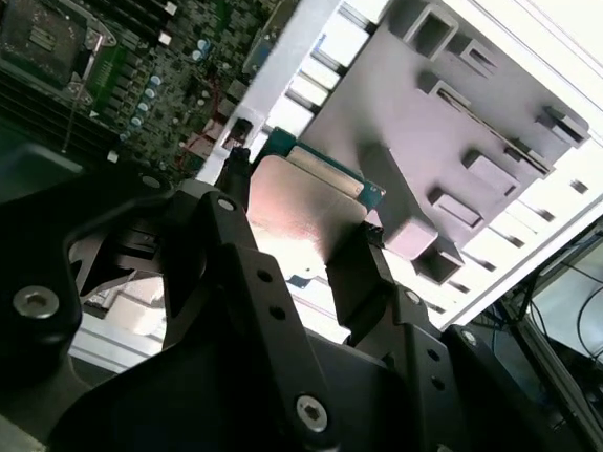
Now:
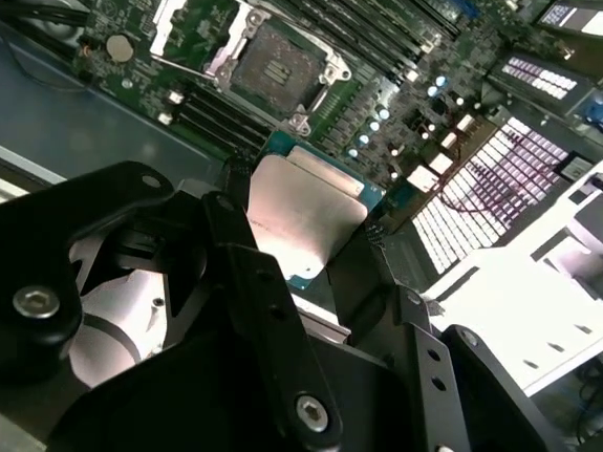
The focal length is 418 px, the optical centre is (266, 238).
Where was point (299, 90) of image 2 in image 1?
[68, 57]
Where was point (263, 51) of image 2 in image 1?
[22, 16]
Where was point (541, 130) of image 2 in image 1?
hidden
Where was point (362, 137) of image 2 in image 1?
[140, 105]
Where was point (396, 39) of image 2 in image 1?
[151, 2]
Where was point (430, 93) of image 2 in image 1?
[195, 58]
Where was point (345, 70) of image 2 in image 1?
[109, 36]
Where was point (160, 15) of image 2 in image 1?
out of view
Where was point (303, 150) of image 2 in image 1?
moved
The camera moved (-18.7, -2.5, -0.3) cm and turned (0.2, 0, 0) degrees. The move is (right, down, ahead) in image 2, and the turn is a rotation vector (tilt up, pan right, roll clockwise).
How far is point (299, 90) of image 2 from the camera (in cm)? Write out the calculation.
Same point in image 1: (68, 57)
Lens distortion: small
Corrected for the turn = (68, 57) rotated by (-0.2, 0, 0) degrees = (68, 59)
Disparity in x = 68 − 299 = -231 px
Pixels from centre = 68 − 266 = -198 px
Depth = (focal length × move right − pixels from centre × move ahead) / disparity = (418 × (-18.7) − (-198) × (-0.3)) / (-231) = (-7816.6 − 59.4) / (-231) = -7876 / (-231) = 34.1 cm
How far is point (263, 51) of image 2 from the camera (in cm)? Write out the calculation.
Same point in image 1: (22, 16)
Lens distortion: small
Corrected for the turn = (22, 16) rotated by (-0.2, 0, 0) degrees = (22, 18)
Disparity in x = 22 − 263 = -241 px
Pixels from centre = 22 − 266 = -244 px
Depth = (focal length × move right − pixels from centre × move ahead) / disparity = (418 × (-18.7) − (-244) × (-0.3)) / (-241) = (-7816.6 − 73.2) / (-241) = -7889.8 / (-241) = 32.7 cm
